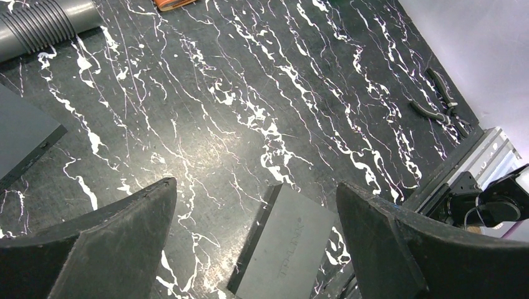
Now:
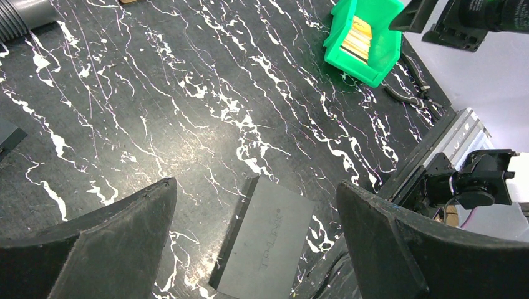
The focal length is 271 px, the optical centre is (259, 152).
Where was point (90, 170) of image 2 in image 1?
[121, 168]
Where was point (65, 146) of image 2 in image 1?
[100, 144]
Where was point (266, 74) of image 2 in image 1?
[292, 84]
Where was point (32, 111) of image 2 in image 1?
[73, 110]
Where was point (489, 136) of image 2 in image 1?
[519, 157]
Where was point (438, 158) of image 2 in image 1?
[464, 177]
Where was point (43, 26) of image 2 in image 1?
[88, 31]
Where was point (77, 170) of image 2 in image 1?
[109, 168]
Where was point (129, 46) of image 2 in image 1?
[164, 52]
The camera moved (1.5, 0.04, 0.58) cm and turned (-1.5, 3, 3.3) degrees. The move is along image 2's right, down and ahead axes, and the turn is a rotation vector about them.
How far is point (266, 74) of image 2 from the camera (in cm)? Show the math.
In image 1: (292, 84)
Lens distortion: small
Corrected for the turn = (292, 84) rotated by (1.5, -3, -3.3) degrees = (274, 75)
Parallax in x = 274 - 266 = 8 px, too small to triangulate
Estimated depth ≈ 46.1 cm
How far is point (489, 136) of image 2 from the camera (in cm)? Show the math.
In image 1: (519, 157)
Lens distortion: small
Corrected for the turn = (519, 157) rotated by (1.5, -3, -3.3) degrees = (493, 136)
Parallax in x = 493 - 489 = 4 px, too small to triangulate
Estimated depth ≈ 67.8 cm
